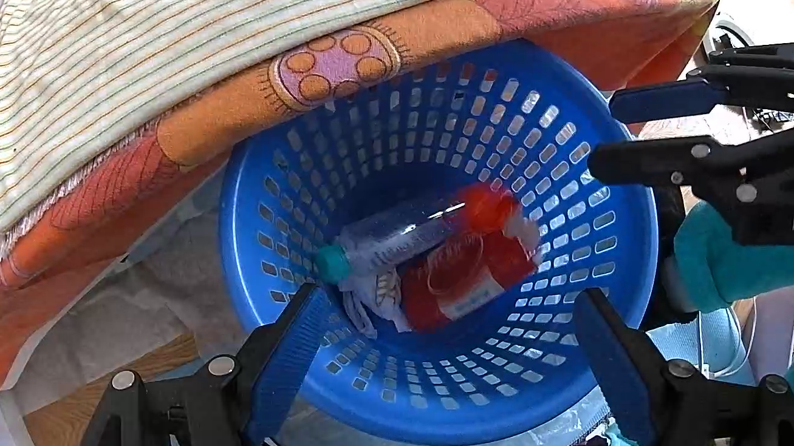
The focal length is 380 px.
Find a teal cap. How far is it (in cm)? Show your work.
Position in the image: (331, 264)
Edges: (323, 246), (340, 281)
Apparent span = sqrt((340 - 323)^2 + (281 - 246)^2) = 39 px
Real span: about 3.5 cm
Distance from the camera = focal length * real span / apparent span = 380 * 3.5 / 39 = 34.1 cm
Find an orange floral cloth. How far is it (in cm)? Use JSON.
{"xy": [639, 2], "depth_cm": 21.1}
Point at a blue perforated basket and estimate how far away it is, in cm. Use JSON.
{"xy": [504, 114], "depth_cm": 29.8}
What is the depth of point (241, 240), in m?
0.17
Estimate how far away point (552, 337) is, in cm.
24.1
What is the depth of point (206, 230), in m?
0.40
